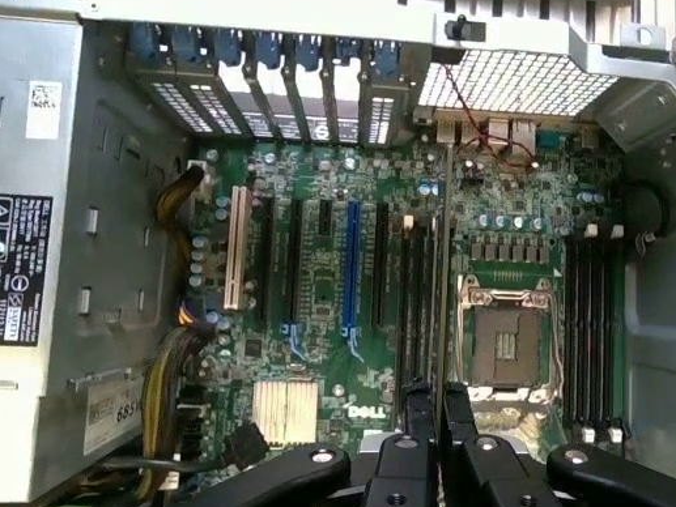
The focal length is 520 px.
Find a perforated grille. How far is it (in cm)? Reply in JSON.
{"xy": [518, 80], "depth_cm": 30.1}
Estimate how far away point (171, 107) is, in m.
0.32
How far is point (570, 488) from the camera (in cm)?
9.9
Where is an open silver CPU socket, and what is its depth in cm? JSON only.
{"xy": [507, 331], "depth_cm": 37.7}
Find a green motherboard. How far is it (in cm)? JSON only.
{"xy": [318, 264], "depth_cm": 37.3}
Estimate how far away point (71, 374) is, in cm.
23.3
